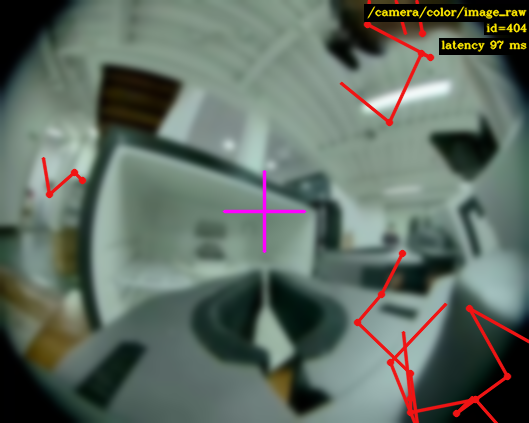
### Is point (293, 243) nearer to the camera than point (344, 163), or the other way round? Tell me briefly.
Point (293, 243).

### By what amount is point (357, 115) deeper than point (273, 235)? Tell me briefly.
Roughly 1.22 m farther from the camera.

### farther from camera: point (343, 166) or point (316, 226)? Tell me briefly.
That's point (343, 166).

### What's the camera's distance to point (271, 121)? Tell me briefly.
Somewhere near 1.92 m.

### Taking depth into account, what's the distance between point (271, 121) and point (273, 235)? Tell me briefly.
Straight line: 2.21 m.

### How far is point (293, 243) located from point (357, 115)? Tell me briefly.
Straight line: 2.76 m.

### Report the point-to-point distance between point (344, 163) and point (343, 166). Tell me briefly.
Approximately 0.15 m.

